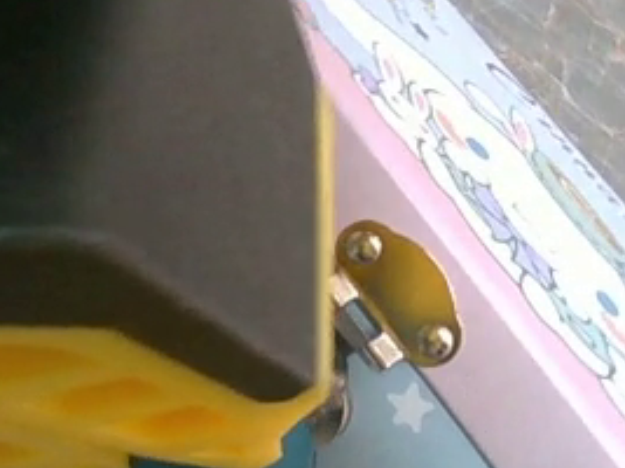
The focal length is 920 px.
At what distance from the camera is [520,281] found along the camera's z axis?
140 millimetres

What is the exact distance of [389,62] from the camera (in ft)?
0.551

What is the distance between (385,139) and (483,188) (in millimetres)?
26

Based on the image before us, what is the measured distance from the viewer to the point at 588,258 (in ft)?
0.575

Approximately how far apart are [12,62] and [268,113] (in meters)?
0.022

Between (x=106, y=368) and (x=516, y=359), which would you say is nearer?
(x=106, y=368)

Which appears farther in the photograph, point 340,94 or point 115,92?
point 340,94

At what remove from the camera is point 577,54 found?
0.427 meters

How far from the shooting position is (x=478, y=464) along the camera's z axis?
0.426 feet

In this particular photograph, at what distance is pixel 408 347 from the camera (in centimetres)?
13.3

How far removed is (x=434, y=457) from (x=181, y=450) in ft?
0.212

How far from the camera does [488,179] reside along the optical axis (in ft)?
0.536

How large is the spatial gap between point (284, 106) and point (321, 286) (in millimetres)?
13

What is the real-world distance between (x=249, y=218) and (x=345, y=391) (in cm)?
8.3

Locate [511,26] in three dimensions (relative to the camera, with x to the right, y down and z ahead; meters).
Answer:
(0.084, -0.089, 0.411)

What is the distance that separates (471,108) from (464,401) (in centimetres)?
7.5

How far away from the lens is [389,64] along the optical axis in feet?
0.547

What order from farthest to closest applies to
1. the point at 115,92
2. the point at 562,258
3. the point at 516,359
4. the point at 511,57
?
the point at 511,57
the point at 562,258
the point at 516,359
the point at 115,92

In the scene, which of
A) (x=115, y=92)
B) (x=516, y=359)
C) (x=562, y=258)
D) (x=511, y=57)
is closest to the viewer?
(x=115, y=92)

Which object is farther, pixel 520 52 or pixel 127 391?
pixel 520 52

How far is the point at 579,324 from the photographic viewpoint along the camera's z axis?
147mm

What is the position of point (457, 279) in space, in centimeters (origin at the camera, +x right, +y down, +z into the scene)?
(2.0, 0.6, 13.0)

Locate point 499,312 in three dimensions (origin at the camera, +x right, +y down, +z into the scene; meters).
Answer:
(0.025, 0.011, 0.129)
